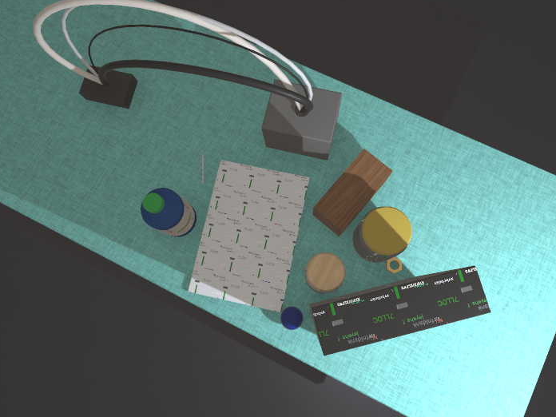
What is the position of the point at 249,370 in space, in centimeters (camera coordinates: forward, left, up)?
(171.1, 10.4, -59.1)

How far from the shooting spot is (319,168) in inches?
34.32

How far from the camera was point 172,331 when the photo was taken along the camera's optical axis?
175.3 cm

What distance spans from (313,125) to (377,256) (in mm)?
241

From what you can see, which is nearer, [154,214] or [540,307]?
[154,214]

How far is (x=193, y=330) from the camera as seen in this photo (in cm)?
174.9

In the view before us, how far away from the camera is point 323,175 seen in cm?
86.9

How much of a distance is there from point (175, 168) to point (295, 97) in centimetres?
30.9

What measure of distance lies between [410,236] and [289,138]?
0.855 ft

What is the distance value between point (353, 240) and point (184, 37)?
527mm

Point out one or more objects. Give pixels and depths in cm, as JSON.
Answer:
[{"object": "jar", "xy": [324, 272], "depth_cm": 71.1}, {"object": "block", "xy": [351, 192], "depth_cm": 78.7}, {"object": "box", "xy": [398, 309], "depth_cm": 53.0}, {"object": "ball", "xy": [291, 318], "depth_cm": 78.4}]

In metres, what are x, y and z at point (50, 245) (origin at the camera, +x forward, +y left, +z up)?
(1.840, 0.893, -0.146)

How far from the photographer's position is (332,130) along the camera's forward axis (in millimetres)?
775

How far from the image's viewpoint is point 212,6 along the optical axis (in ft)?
6.558

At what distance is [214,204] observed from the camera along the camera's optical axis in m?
0.860

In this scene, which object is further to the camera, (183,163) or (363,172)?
(183,163)

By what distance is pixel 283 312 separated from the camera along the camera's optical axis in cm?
79.5
